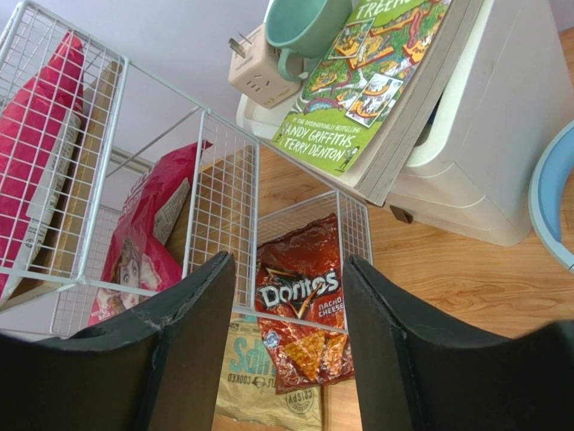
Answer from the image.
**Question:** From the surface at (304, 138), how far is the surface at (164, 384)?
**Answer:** 28.1 cm

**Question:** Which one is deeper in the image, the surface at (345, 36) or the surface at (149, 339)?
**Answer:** the surface at (345, 36)

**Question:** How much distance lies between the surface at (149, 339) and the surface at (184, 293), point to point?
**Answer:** 3.3 cm

